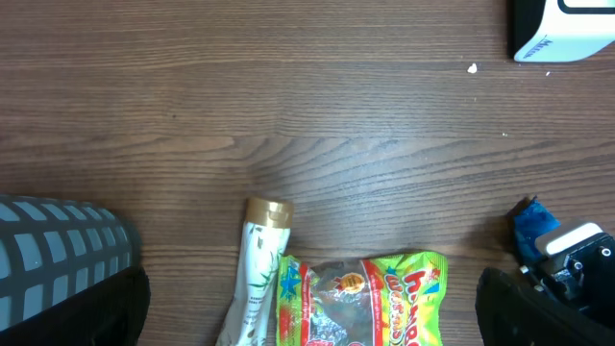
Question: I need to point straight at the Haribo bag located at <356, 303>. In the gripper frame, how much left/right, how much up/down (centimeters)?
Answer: You'd move 4.6cm right and 17.7cm down.

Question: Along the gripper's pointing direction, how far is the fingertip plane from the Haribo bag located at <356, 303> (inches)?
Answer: Close to 5.8in.

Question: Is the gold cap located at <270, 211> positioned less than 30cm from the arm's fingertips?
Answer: yes

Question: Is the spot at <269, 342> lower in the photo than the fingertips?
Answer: Yes.

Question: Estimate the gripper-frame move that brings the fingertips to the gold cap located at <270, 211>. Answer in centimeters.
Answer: You'd move 3.7cm left, 9.4cm down and 18.5cm forward.

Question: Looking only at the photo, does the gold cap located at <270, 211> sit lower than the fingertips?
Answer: No.

